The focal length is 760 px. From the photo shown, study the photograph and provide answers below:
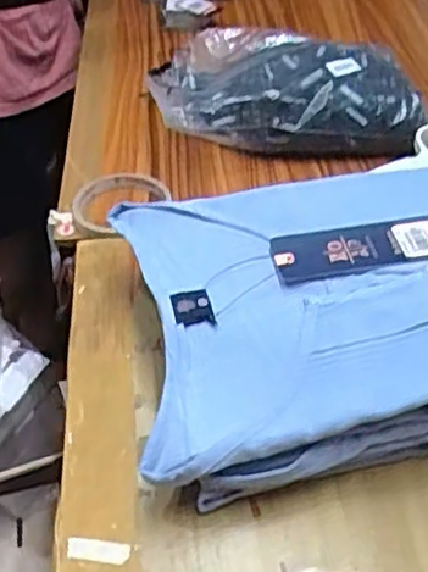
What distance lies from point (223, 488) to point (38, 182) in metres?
0.697

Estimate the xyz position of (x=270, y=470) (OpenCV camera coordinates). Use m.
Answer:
(0.032, 0.106, 0.434)

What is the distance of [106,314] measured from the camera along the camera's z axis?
1.831 feet

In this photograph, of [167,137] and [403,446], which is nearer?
[403,446]

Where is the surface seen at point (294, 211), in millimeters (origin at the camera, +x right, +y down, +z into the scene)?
(57, -52, 535)

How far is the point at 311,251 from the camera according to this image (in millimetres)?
510

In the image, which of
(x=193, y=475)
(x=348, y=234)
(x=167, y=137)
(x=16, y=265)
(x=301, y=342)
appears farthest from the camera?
(x=16, y=265)

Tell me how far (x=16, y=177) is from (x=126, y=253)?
49.9 cm

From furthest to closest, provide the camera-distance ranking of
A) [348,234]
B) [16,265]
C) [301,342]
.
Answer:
[16,265]
[348,234]
[301,342]

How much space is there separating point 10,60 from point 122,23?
142 millimetres

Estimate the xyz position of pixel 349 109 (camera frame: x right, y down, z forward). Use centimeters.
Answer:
(12.5, -16.2, 70.4)

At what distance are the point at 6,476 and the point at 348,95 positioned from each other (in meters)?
0.445

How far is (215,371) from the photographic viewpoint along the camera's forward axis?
18.11 inches

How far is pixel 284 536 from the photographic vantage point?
0.433 m

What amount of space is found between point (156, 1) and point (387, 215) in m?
0.568

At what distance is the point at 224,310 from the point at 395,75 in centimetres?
37.6

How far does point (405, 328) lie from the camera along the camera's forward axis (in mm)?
460

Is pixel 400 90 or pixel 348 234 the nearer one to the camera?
pixel 348 234

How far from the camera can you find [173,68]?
2.464 ft

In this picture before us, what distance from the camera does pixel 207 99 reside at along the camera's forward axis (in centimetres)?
69.0

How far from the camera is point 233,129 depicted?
0.715 meters

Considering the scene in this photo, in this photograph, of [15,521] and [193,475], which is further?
[15,521]

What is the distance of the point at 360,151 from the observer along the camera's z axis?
28.70 inches
